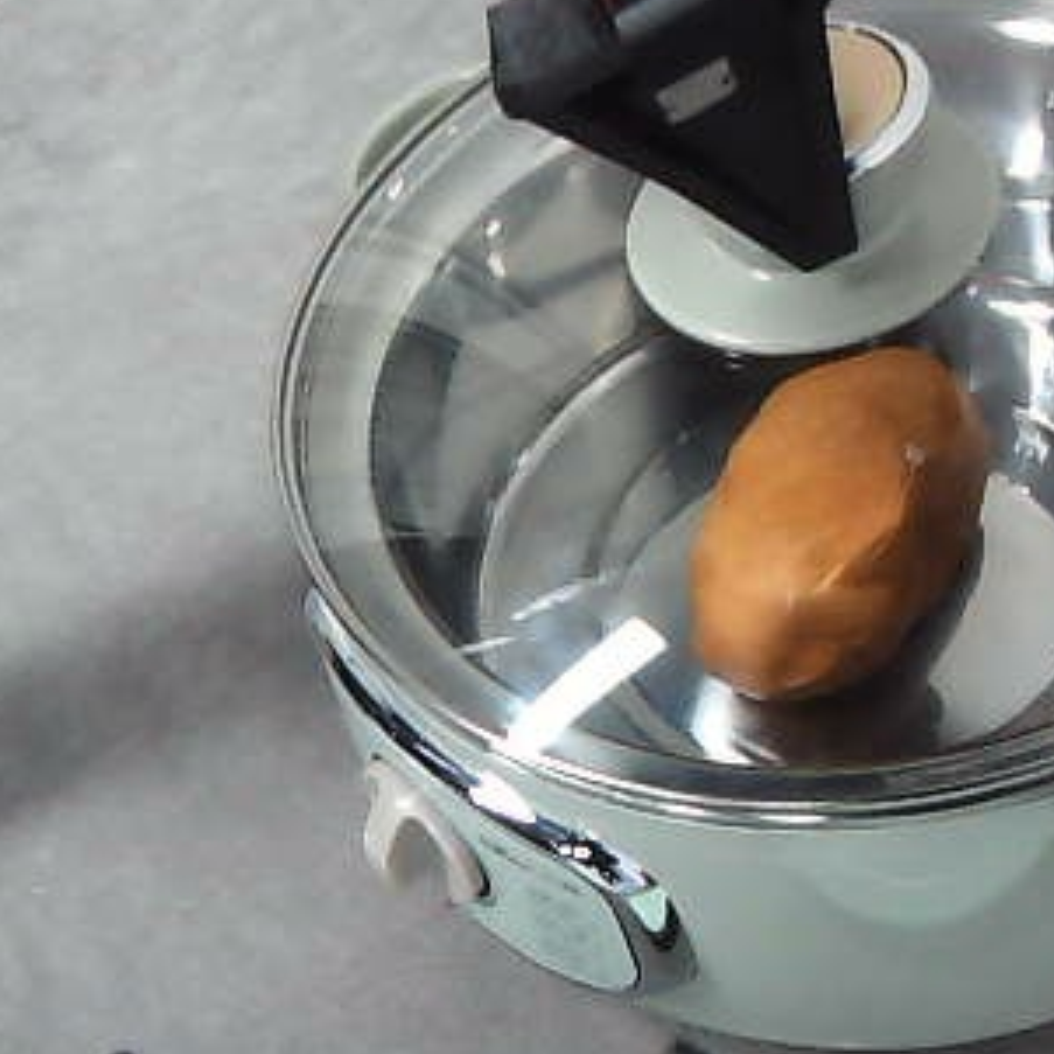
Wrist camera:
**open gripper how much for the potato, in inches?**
Approx. 2.5 inches.

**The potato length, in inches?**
Approx. 3.5 inches.

